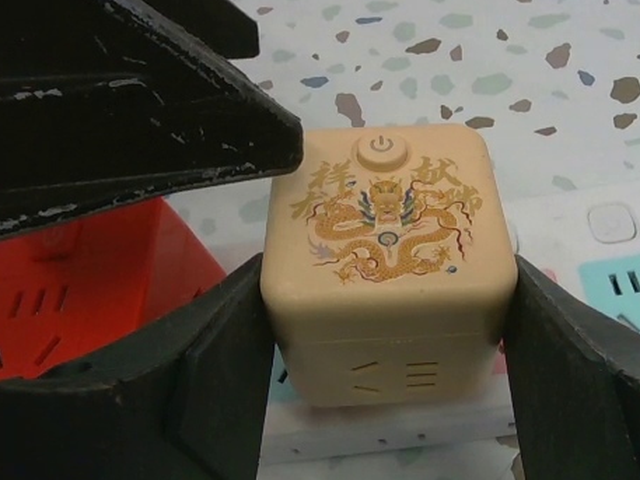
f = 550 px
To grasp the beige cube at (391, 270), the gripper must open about 5.4 centimetres.
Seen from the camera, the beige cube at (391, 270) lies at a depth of 11.6 centimetres.
